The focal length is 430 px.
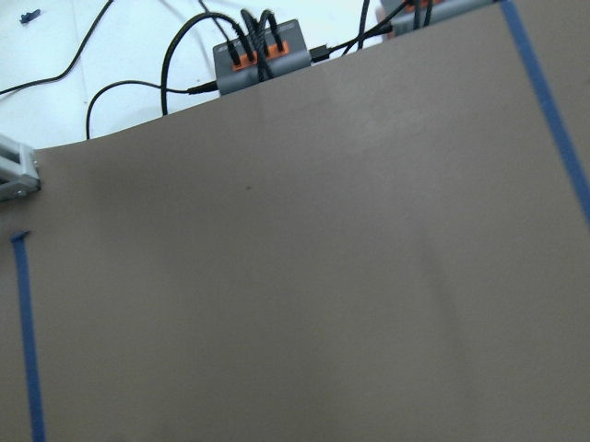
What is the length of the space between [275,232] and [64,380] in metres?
0.190

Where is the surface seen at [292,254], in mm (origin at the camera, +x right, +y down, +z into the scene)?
(-2, 26, 314)

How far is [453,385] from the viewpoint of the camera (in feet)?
0.930

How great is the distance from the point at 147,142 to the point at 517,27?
30.4 centimetres

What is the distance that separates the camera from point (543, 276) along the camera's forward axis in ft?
0.951

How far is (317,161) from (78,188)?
0.638 ft

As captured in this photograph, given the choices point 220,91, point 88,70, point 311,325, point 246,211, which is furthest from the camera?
point 88,70

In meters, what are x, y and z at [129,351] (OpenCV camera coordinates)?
(-0.122, 0.097, 0.313)

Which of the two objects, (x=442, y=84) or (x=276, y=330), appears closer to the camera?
(x=276, y=330)

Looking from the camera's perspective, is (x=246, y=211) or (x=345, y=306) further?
(x=246, y=211)

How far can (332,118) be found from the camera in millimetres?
331

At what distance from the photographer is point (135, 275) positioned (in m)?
0.324

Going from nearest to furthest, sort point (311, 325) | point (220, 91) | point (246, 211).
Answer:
point (311, 325) → point (246, 211) → point (220, 91)

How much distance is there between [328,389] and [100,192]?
0.232 meters

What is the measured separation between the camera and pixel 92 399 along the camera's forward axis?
309 mm

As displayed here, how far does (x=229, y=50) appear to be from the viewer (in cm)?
37.9

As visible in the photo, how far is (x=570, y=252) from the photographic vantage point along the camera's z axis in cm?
29.1

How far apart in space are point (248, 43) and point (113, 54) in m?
0.209

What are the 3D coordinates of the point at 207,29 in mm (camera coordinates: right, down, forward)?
(-100, -217, 486)

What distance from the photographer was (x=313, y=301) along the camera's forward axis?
1.001 ft

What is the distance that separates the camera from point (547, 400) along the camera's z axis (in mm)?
275

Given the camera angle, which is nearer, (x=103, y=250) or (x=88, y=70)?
(x=103, y=250)

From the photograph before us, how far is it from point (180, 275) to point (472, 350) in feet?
0.700
